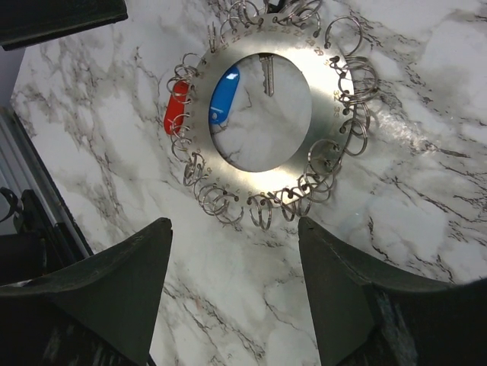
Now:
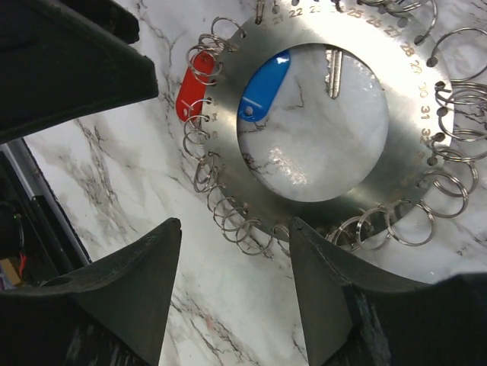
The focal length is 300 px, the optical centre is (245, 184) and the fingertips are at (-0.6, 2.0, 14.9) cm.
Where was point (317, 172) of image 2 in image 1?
[267, 152]
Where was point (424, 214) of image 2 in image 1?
[344, 168]
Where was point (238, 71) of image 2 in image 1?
[204, 89]
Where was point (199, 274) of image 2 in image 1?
[188, 259]
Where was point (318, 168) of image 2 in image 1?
[267, 149]
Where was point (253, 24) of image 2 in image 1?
[210, 53]
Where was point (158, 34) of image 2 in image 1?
[150, 75]
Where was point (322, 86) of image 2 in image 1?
[262, 89]
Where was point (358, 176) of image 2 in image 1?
[294, 148]
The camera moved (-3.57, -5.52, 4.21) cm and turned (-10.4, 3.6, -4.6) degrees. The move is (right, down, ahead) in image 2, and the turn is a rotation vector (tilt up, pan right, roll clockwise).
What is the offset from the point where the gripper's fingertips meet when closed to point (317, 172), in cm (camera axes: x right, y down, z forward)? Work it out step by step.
Match in image 1: (267, 152)
Lens distortion: small
Without the rotation = (267, 152) rotated by (10.4, -3.6, 4.6) degrees = (253, 97)
Shift in y = 97 - 172 = -75 px
Pixels from centre = 97 - 184 = -87 px
Depth = (focal length * move down - pixels from centre * move ahead) / shift = (300 * (-5.52) - (-87) * 4.21) / (-75) = (-1656 - (-366.27)) / (-75) = -1289.73 / (-75) = 17.2 cm
Right of the camera = (x - centre x) * depth / focal length = (317 - 245) * 17.2 / 300 = 4.1 cm
Down from the camera = (y - centre y) * depth / focal length = (172 - 184) * 17.2 / 300 = -0.7 cm
Offset = (right, down, depth) - fingertips = (4.1, -0.7, 17.2) - (-0.6, 2.0, 14.9) = (4.7, -2.7, 2.3) cm
Between the fingers? no
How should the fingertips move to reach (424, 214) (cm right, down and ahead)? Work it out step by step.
Match in image 1: (344, 168)
Lens distortion: small
Without the rotation = (344, 168) rotated by (10.4, -3.6, 4.6) degrees = (329, 121)
Shift in x = 329 - 424 = -95 px
Pixels from centre = 329 - 245 = 84 px
Depth = (focal length * move right - pixels from centre * move ahead) / shift = (300 * (-3.57) - 84 * 4.21) / (-95) = (-1071 - 353.64) / (-95) = -1424.64 / (-95) = 15.0 cm
Right of the camera = (x - centre x) * depth / focal length = (424 - 245) * 15.0 / 300 = 8.9 cm
Down from the camera = (y - centre y) * depth / focal length = (214 - 184) * 15.0 / 300 = 1.5 cm
Offset = (right, down, depth) - fingertips = (8.9, 1.5, 15.0) - (-0.6, 2.0, 14.9) = (9.5, -0.5, 0.1) cm
Between the fingers? no
